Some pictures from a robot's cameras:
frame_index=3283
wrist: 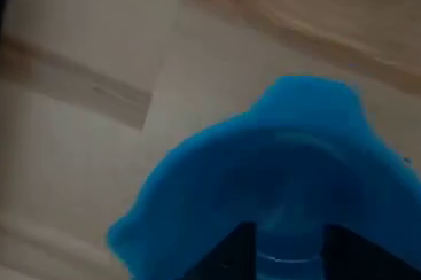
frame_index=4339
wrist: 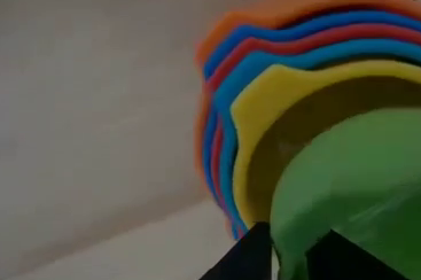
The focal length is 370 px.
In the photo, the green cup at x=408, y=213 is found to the right of the gripper.
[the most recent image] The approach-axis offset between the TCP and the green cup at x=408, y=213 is 0.7cm.
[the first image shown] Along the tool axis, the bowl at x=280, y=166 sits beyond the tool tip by 1.5cm.
